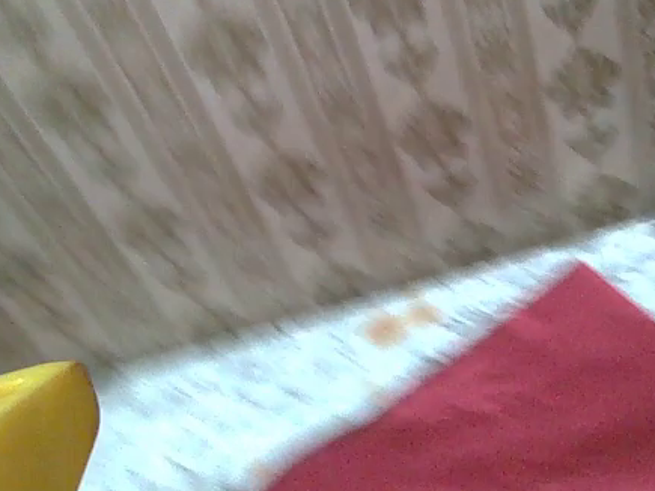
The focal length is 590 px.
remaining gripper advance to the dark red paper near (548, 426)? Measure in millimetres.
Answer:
245
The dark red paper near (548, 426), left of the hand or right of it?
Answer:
right
